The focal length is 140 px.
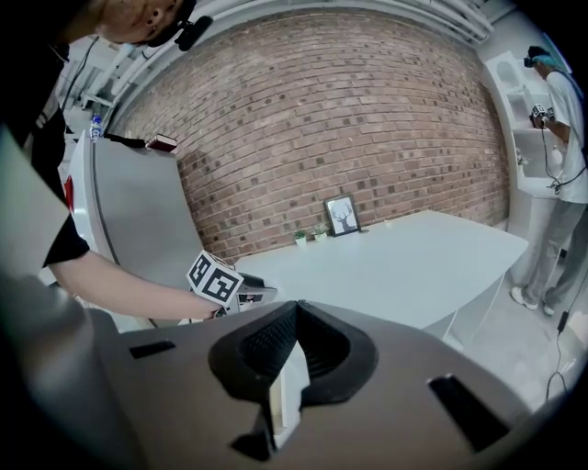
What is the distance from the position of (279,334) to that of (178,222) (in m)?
0.834

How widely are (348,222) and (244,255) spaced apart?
64.8cm

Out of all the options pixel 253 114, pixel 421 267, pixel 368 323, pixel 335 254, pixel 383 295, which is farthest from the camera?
pixel 253 114

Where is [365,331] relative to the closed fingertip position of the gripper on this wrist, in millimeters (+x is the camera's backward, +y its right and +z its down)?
(51, 39, -5)

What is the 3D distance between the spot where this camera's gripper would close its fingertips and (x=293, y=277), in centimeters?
38.2

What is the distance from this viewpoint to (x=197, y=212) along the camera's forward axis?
778 millimetres

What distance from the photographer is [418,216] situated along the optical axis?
0.637 m

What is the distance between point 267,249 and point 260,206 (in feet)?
0.848

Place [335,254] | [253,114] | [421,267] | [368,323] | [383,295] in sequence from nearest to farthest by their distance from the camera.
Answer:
[368,323] < [383,295] < [421,267] < [335,254] < [253,114]

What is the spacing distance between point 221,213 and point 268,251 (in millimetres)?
368

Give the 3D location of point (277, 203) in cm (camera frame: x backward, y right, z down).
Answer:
(-74.3, -11.0, -16.7)

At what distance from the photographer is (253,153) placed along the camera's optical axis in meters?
0.670

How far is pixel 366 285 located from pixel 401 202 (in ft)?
2.124

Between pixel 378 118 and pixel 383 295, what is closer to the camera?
pixel 383 295

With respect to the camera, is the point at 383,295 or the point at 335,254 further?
the point at 335,254

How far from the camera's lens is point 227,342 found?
47mm

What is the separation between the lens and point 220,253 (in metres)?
0.852

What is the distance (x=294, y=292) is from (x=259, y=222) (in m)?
0.498

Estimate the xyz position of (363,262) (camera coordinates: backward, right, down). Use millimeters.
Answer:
(-432, 215, 96)

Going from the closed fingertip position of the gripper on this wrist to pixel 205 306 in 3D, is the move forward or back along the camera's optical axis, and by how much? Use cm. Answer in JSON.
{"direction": "forward", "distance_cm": 11.3}

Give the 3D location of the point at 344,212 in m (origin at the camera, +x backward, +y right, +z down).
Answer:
(-0.709, 0.246, -0.113)

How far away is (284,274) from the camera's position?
51.3 cm

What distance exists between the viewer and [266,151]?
665mm

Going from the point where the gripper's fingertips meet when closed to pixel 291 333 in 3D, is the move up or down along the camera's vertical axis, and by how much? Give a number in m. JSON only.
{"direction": "down", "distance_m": 0.021}

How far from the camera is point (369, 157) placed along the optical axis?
0.648 m

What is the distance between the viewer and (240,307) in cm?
26.6

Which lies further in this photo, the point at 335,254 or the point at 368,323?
the point at 335,254
